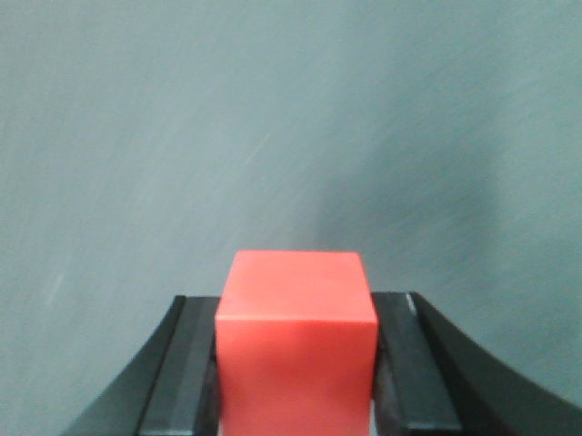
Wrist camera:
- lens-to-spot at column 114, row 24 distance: 289 mm
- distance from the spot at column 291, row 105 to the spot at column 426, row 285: 123 mm
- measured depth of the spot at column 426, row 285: 223 mm
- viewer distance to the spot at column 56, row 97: 285 mm
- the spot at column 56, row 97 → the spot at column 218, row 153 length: 114 mm
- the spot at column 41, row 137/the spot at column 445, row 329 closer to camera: the spot at column 445, row 329
